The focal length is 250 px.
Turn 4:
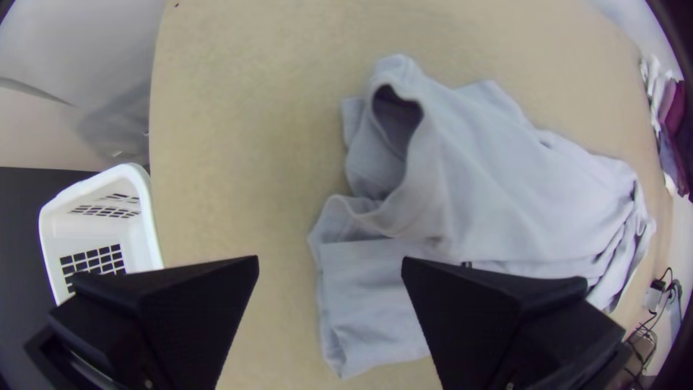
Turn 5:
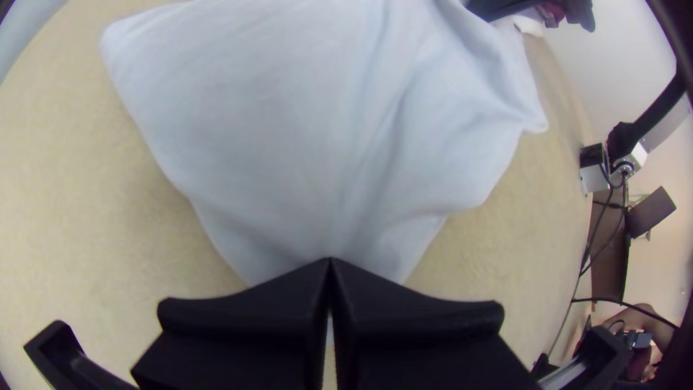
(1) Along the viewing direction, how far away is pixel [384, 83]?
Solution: 14.0 cm
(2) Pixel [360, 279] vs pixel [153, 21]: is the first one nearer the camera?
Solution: yes
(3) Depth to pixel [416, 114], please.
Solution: 14.3 cm
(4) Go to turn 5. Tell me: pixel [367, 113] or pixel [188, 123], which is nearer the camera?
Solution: pixel [188, 123]
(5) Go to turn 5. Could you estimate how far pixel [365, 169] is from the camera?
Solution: 13.0 cm
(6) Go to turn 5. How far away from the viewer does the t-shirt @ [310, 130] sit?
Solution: 12.5 cm
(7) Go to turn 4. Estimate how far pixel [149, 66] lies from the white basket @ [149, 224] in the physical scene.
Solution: 35.7 cm
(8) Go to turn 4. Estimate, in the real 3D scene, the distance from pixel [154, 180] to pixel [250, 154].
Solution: 11.5 cm
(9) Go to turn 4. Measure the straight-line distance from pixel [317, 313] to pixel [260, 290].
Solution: 5.4 cm
